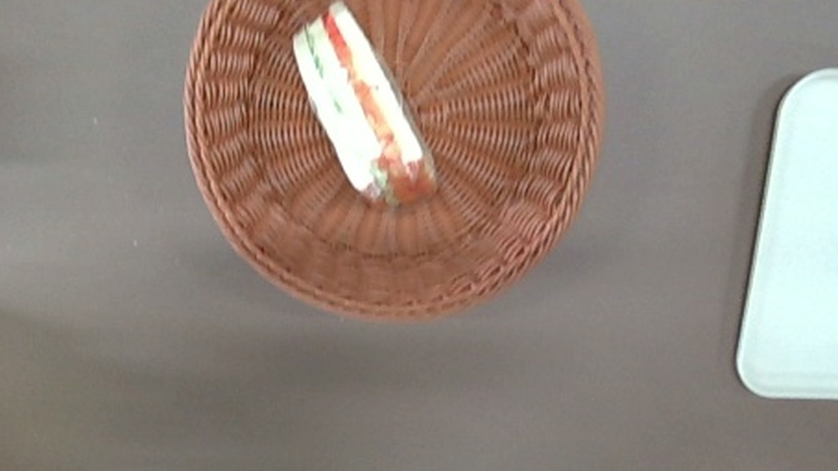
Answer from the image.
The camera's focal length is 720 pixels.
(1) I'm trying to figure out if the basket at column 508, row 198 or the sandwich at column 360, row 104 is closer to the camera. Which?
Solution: sandwich
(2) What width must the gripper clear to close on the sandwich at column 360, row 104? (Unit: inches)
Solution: 2.0
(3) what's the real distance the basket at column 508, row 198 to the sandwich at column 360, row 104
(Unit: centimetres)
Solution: 15.5
